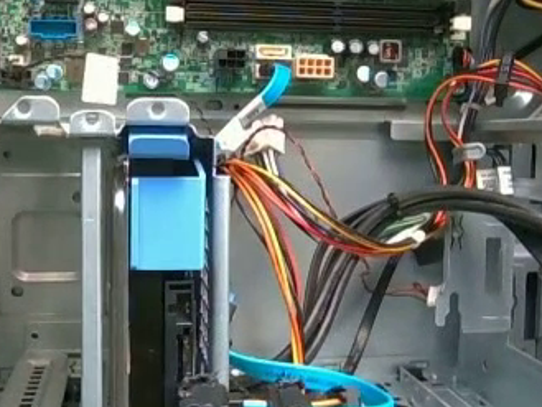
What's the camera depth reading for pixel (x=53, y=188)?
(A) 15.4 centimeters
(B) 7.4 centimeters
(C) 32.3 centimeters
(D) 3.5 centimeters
C
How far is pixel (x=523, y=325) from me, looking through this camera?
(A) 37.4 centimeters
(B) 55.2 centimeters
A
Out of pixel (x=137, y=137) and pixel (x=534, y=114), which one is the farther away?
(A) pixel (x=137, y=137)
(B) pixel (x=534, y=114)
B
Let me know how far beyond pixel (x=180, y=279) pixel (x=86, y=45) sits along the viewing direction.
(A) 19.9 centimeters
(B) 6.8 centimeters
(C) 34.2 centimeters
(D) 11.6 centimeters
D
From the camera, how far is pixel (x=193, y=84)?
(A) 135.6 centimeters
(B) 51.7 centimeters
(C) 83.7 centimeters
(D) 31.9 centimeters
D
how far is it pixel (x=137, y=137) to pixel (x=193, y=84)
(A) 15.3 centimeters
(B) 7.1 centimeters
A
